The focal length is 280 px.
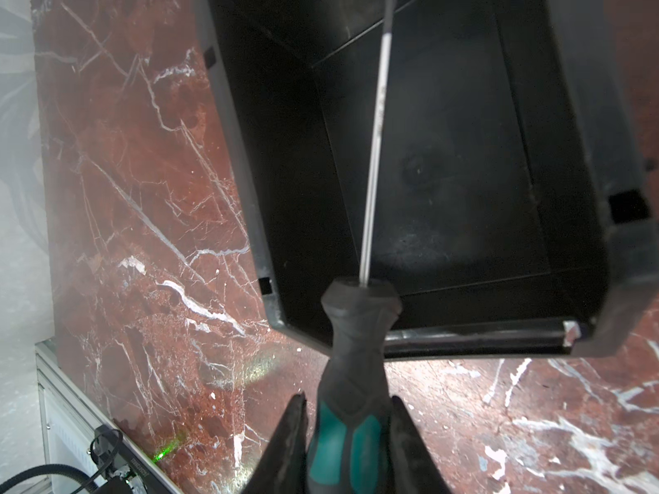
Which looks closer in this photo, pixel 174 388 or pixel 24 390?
pixel 174 388

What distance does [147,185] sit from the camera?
283 millimetres

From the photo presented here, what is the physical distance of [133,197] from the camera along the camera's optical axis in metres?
0.30

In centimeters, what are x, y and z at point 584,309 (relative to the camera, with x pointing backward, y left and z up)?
(-8.8, -8.5, -1.9)

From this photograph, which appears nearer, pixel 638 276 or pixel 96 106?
pixel 638 276

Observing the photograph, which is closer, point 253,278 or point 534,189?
point 534,189

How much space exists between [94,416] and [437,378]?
51.2cm

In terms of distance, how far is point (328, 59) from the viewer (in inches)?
6.64

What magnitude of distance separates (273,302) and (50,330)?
0.63 m

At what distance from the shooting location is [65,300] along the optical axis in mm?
416

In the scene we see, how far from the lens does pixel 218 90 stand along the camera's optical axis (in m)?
0.12

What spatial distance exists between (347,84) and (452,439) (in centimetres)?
21.1

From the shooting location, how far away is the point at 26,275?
1.553 feet

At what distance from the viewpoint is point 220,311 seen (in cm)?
25.4

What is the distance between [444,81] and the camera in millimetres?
140

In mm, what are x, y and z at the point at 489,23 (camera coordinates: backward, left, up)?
(-127, -75, 98)

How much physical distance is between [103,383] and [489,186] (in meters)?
0.51

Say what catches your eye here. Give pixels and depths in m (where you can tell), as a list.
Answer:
- screwdriver (357, 342)
- bin (248, 171): 0.114 m
